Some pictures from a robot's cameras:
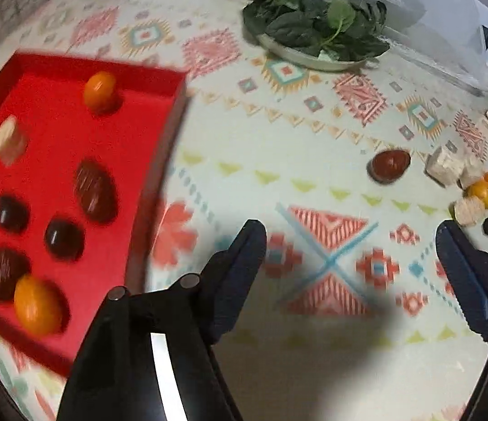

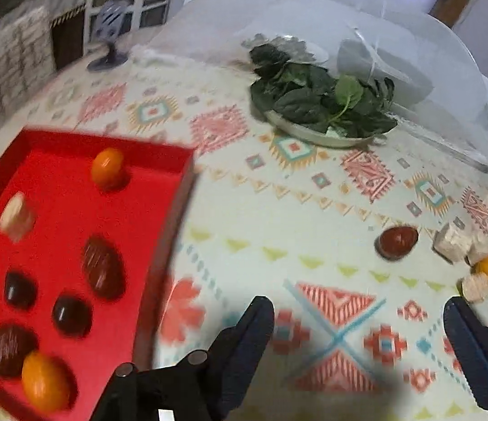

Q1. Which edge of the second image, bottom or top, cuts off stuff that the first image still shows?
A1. Bottom

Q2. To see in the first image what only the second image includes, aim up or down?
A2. Up

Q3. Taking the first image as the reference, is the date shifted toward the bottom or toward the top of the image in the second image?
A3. Toward the bottom

